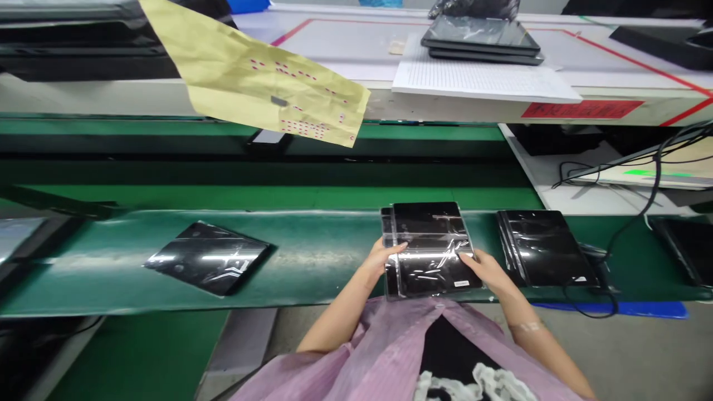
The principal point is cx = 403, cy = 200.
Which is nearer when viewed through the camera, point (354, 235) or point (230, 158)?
point (354, 235)

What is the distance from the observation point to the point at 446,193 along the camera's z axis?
697 millimetres

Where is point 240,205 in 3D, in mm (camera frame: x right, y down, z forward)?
(-554, 23, 602)

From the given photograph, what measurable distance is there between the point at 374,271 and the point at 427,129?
0.883 meters

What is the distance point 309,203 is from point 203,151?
676 mm

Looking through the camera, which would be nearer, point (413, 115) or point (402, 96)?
point (402, 96)

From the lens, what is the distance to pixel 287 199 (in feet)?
2.049

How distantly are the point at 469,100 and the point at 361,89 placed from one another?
0.130 metres

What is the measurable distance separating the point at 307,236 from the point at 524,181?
0.915 meters

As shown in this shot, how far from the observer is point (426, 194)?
0.685 metres

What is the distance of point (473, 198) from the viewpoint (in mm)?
667

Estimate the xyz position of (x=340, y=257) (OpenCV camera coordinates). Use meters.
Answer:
(-0.185, 0.223, 0.527)

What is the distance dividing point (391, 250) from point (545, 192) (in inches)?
25.98

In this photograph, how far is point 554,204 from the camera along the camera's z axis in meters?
0.662

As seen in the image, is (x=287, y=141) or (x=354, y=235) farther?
(x=287, y=141)

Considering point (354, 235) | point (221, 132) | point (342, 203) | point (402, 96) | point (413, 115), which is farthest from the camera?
point (221, 132)

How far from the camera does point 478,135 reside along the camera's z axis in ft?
2.930

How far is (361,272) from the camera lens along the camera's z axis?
35.5 centimetres

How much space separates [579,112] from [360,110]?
0.951 feet

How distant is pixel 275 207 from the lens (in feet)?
1.990

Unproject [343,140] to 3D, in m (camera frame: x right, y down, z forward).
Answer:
(-0.092, -0.122, 0.274)

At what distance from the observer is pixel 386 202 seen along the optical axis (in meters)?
0.650

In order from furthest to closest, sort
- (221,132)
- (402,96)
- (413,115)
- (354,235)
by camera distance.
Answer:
1. (221,132)
2. (354,235)
3. (413,115)
4. (402,96)
